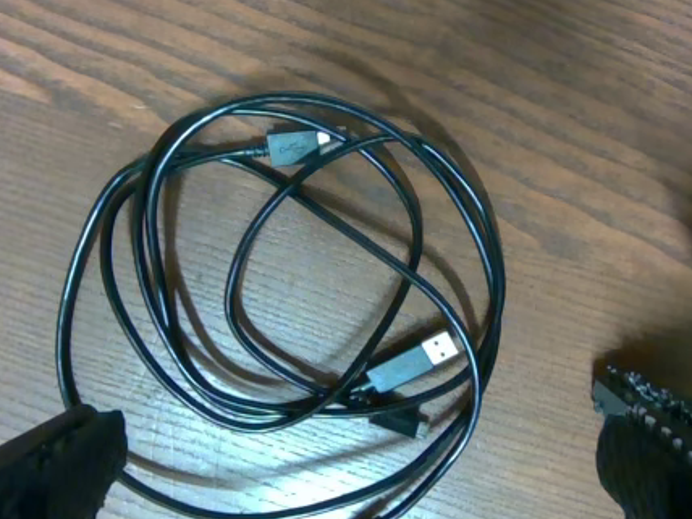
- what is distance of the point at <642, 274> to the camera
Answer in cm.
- around 23.0 cm
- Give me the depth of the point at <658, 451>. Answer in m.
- around 0.083 m
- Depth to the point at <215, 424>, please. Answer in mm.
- around 232 mm
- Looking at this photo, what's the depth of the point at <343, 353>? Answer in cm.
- around 23.5 cm
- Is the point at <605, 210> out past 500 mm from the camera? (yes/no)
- no
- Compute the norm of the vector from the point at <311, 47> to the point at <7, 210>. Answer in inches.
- around 5.9 in
